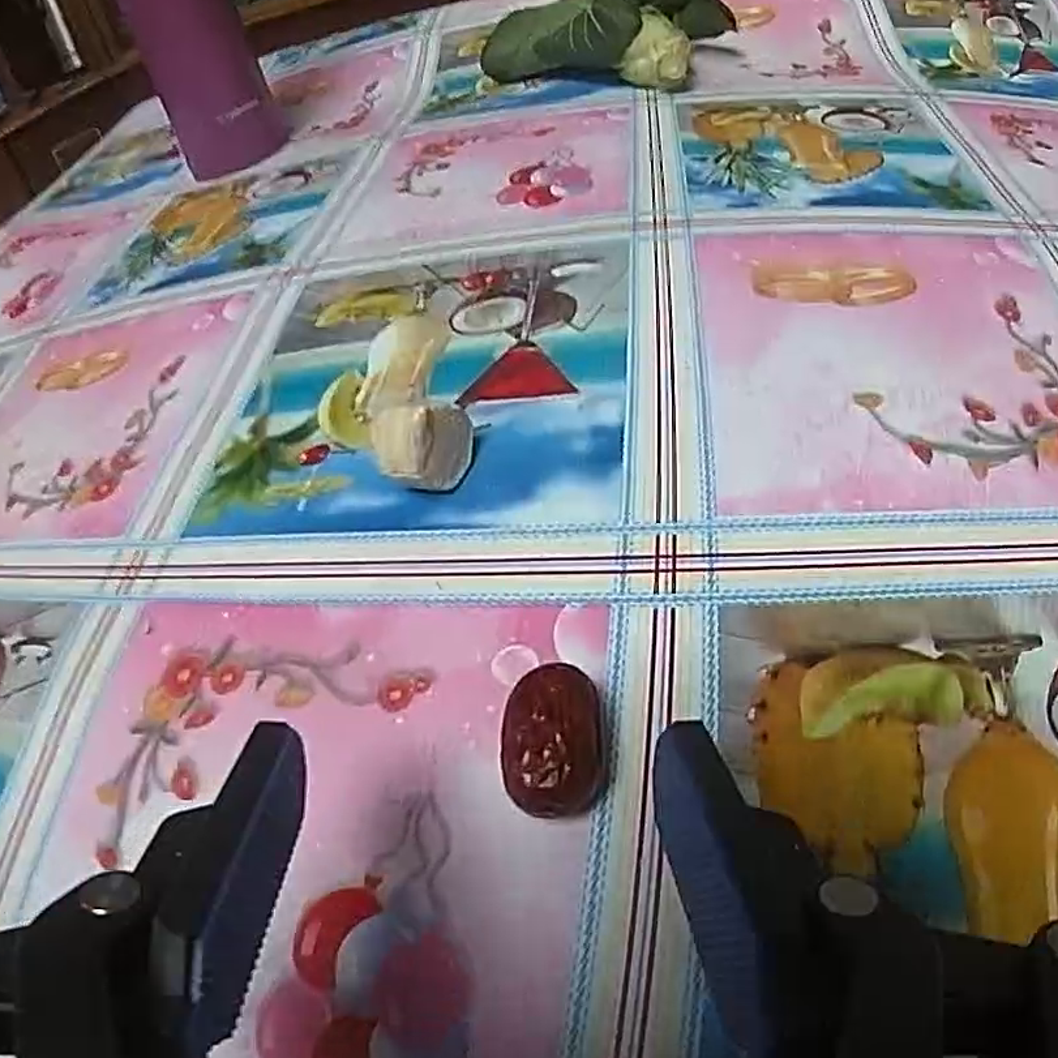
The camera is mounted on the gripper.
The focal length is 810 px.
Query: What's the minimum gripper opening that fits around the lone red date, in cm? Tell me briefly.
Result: Measured across, the lone red date comes to 2.0 cm.
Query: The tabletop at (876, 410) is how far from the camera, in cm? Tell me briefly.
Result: The depth at the tabletop is 18.9 cm.
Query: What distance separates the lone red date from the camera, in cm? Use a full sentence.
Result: In camera coordinates, the lone red date has a depth of 13.7 cm.
